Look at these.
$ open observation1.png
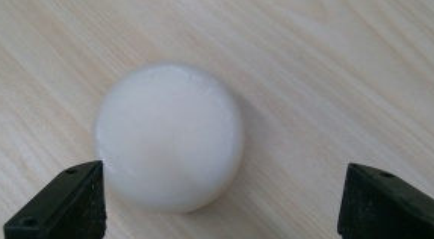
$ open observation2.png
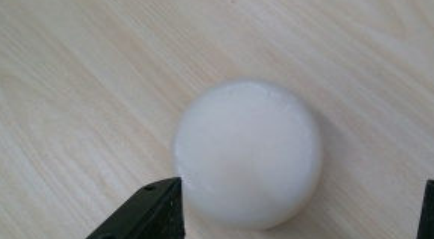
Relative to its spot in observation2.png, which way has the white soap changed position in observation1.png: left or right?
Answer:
Left.
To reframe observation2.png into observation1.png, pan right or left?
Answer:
Right.
